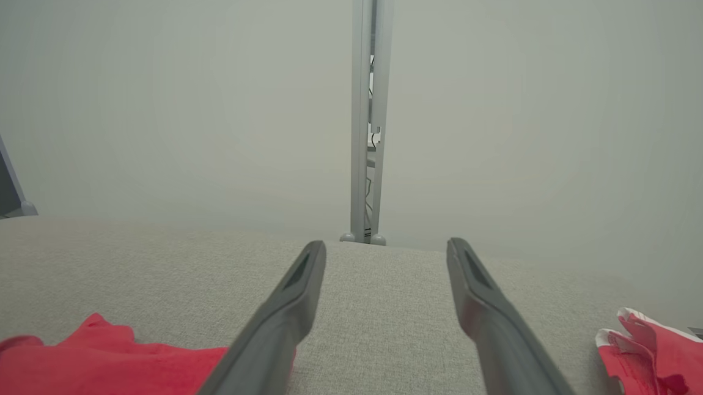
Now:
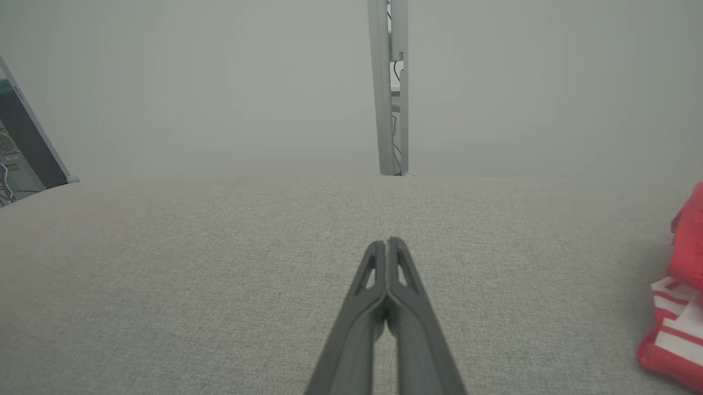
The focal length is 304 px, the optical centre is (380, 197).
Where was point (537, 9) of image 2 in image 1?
[502, 100]
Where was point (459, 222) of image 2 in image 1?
[415, 305]
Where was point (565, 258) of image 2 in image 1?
hidden
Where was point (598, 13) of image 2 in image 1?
[554, 108]
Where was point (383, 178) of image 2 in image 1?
[349, 247]
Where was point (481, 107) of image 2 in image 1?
[449, 178]
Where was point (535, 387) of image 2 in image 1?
out of view
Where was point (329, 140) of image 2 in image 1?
[302, 195]
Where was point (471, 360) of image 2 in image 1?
out of view
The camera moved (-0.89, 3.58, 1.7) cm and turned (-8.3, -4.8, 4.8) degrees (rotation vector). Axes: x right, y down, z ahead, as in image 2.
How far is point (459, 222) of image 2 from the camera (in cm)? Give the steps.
Match in image 1: (415, 305)
Lens distortion: small
Corrected for the turn = (415, 305) rotated by (8.3, 4.8, -4.8) degrees = (446, 254)
Shift in y = 254 - 222 = 32 px
Pixels from centre = 254 - 197 = 57 px
Depth = (focal length · move down - pixels from centre · move ahead) / shift = (304 · 3.58 - 57 · 1.7) / 32 = (1088.32 - 96.9) / 32 = 991.42 / 32 = 31.0 cm
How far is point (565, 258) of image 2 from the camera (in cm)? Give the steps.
Match in image 1: hidden, so can't triangulate
Depth by eye ≈ 25.3 cm
